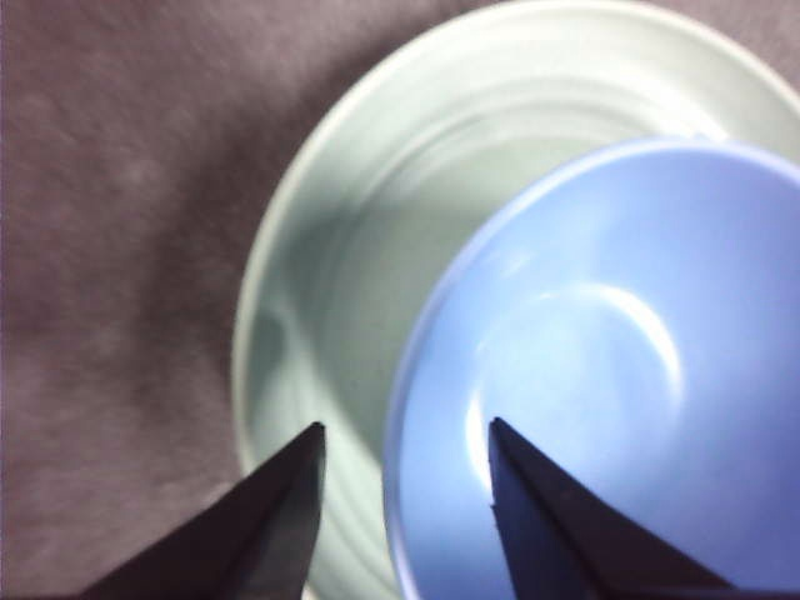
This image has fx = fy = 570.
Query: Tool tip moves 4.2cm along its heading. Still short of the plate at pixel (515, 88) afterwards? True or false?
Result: True.
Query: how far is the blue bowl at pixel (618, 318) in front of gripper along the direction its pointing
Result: About 6.1cm.
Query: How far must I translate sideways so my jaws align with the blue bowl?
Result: Right 6.5cm.
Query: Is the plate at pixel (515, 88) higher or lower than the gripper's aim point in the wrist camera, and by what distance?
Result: Up 7.1cm.
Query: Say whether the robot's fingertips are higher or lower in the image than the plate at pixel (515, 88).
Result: Lower.
